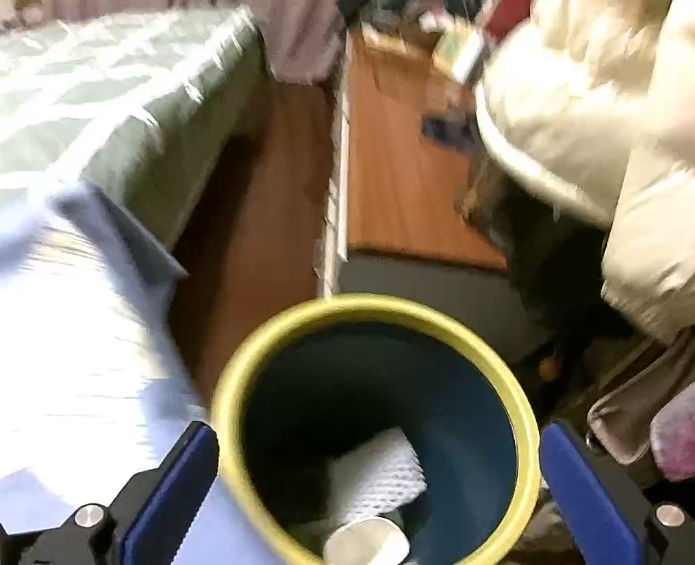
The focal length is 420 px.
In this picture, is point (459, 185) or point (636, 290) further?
point (459, 185)

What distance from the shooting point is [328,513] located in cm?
36.7

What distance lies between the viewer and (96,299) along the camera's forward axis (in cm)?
24.8

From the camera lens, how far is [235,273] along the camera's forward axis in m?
1.369

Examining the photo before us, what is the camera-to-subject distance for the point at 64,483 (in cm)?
16.4

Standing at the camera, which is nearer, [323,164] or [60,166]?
[60,166]

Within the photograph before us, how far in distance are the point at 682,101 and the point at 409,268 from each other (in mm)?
456

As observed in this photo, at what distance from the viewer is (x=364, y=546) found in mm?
341

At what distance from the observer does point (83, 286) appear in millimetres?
250

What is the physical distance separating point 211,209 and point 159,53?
652mm

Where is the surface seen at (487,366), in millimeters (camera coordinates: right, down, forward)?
(114, 67, 326)

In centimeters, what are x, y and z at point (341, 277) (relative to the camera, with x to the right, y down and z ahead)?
(-0.9, -0.7, 63.1)

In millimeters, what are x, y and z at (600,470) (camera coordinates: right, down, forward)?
(56, 41, 74)

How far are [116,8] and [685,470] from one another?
10.855ft

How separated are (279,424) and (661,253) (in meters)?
0.347

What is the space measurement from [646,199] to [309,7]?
8.758 feet

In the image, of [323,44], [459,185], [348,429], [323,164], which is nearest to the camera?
[348,429]

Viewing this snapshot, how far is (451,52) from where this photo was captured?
4.498ft

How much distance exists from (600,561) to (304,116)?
2.478 meters

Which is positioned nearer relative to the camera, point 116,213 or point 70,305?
point 70,305

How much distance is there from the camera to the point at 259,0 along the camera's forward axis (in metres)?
2.206

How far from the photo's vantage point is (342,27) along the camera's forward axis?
77.67 inches

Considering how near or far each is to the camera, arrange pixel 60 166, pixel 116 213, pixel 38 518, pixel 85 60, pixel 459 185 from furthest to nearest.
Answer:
pixel 85 60
pixel 459 185
pixel 60 166
pixel 116 213
pixel 38 518
